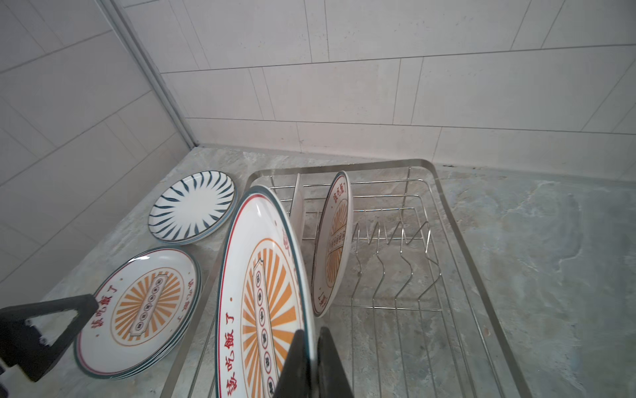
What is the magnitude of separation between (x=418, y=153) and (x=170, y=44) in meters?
0.651

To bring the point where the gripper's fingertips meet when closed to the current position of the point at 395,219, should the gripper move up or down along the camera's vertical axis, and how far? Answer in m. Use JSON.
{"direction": "up", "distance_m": 0.041}

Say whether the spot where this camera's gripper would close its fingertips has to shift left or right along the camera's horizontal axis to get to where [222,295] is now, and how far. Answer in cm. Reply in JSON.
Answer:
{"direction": "left", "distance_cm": 8.1}

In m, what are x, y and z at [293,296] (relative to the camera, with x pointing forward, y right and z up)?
(0.118, -0.007, -0.041)

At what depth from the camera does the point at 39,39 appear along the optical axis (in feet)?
1.455

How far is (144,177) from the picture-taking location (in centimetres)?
66.1

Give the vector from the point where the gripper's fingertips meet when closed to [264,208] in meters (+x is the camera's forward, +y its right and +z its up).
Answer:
(0.067, -0.029, 0.054)

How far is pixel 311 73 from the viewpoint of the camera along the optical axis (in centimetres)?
48.5

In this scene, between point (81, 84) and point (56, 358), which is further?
point (81, 84)

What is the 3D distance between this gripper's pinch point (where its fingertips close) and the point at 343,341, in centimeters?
25.7

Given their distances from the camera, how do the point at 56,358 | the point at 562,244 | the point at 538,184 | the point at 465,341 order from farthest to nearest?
1. the point at 538,184
2. the point at 562,244
3. the point at 465,341
4. the point at 56,358

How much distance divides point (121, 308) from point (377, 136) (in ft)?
1.980

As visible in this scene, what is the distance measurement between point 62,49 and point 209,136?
33.9 cm

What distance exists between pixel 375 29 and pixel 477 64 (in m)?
0.181

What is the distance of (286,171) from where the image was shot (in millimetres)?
398

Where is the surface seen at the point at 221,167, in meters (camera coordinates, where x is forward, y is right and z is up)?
(0.632, -0.240, 0.122)

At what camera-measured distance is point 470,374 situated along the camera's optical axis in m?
0.272

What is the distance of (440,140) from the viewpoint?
484mm

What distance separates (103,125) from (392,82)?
684 mm

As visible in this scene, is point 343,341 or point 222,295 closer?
point 222,295

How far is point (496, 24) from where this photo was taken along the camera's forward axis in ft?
1.107

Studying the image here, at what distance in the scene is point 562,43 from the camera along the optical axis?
1.076 feet

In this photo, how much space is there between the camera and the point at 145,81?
2.038ft

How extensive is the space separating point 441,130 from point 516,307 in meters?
0.328

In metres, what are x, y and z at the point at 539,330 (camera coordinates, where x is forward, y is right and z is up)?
(0.287, 0.301, -0.139)

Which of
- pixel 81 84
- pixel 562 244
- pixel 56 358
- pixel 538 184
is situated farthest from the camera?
pixel 81 84
